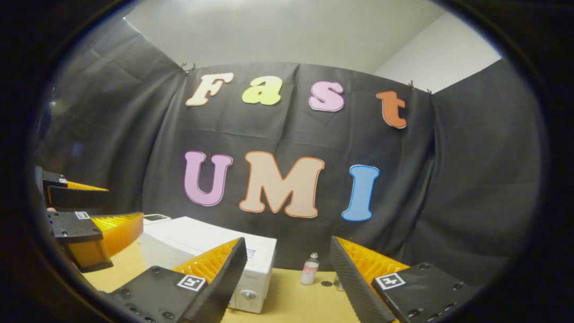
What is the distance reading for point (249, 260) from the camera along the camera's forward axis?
37.6 centimetres

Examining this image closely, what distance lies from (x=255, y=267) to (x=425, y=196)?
88.5cm

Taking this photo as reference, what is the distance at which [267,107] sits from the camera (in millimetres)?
836

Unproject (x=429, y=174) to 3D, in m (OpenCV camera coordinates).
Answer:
(0.769, 0.067, 0.671)

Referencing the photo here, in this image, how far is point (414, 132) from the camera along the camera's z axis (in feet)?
2.42

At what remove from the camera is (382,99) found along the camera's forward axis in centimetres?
78.5

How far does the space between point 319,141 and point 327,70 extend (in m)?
0.54

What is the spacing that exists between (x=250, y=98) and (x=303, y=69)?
1.233 feet

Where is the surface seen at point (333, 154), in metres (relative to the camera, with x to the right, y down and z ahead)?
(0.213, -0.040, 0.758)

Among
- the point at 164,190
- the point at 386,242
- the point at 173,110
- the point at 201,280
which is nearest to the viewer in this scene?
the point at 201,280

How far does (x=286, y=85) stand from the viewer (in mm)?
858

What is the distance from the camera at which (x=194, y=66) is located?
3.239 ft

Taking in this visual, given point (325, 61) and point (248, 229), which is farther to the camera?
point (325, 61)

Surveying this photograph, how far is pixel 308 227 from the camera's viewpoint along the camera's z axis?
711 mm

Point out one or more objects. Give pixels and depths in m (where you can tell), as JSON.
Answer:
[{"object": "round knob", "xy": [249, 294]}, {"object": "microwave", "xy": [191, 240], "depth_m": 0.409}]

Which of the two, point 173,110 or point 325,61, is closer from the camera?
point 173,110

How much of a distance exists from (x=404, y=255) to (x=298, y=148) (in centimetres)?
89.7

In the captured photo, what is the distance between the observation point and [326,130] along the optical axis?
2.563 feet
